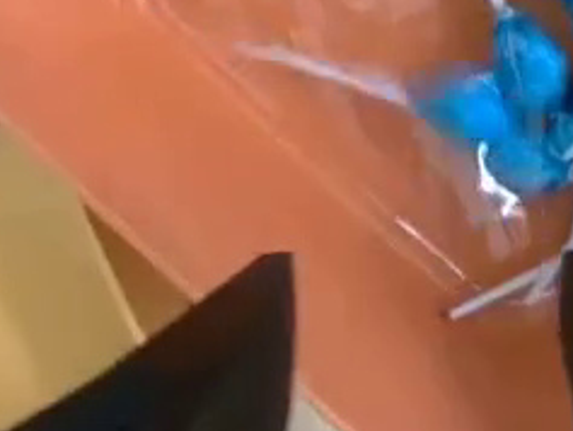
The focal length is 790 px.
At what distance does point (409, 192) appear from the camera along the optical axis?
23.8cm

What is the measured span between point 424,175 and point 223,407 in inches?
6.93

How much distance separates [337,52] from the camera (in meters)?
0.23

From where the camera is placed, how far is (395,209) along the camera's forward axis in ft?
0.79

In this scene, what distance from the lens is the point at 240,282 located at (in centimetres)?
9.4

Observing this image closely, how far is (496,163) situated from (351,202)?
0.150 ft

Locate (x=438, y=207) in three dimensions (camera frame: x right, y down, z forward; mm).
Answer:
(47, -3, 238)

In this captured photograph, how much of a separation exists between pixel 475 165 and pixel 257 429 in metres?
0.17

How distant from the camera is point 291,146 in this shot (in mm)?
244

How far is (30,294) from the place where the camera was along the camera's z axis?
0.28 meters

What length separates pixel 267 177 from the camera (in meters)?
0.23

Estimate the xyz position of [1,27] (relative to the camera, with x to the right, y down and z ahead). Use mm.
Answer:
(-72, -48, 204)

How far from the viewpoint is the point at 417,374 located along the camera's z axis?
0.670 ft

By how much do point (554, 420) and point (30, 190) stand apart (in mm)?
182

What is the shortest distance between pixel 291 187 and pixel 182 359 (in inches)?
6.51

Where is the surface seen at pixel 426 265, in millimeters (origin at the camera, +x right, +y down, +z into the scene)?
(44, 15, 242)

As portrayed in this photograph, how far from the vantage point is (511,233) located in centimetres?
23.5
